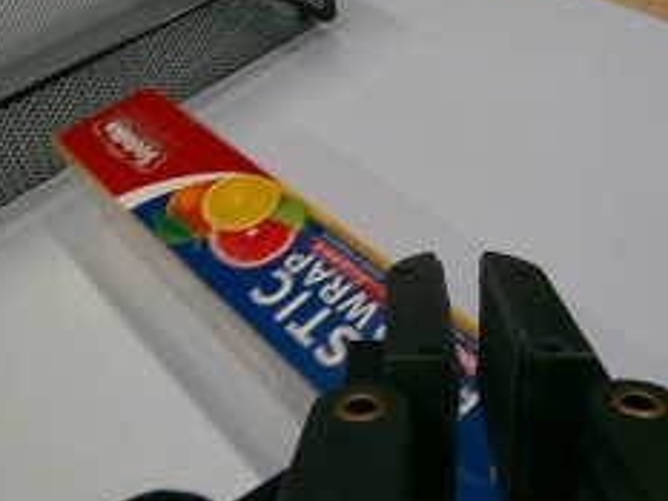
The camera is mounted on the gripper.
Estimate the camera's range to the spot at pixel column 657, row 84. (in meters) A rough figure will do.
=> 0.35 meters
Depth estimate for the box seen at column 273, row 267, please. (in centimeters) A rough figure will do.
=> 22 centimeters
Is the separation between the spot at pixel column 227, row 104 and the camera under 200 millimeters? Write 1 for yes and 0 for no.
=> 0
